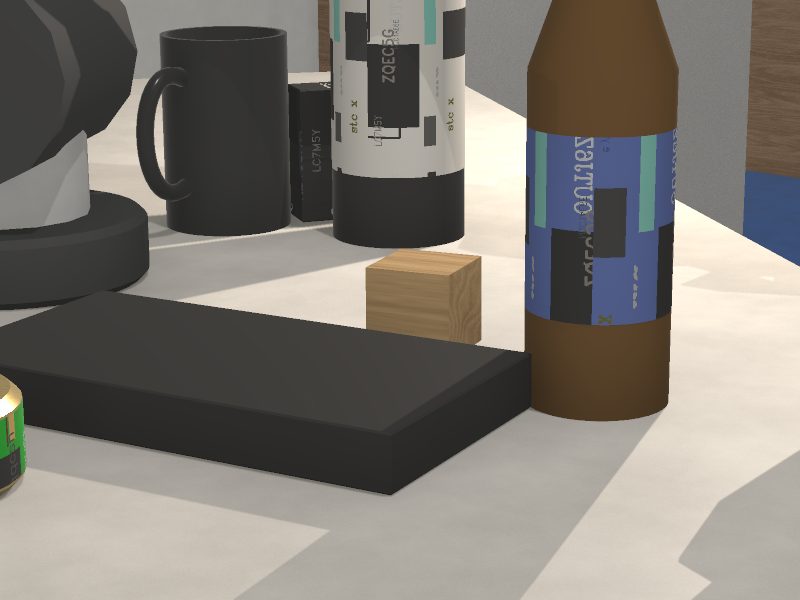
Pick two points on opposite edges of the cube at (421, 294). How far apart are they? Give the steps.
Physical size: about 5.5 cm
Opposite edges: (366, 289), (480, 300)
Apparent size = sqrt((480 - 366)^2 + (300 - 289)^2) = 115 px
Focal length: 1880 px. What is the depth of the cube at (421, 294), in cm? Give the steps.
Depth = focal length * physical size / apparent size = 1880 * 5.5 / 115 = 89.9 cm
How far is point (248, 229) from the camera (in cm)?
108.5
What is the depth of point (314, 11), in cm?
584.3
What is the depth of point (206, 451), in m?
0.712
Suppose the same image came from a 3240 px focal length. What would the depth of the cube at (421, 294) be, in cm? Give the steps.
Depth = focal length * physical size / apparent size = 3240 * 5.5 / 115 = 155.0 cm
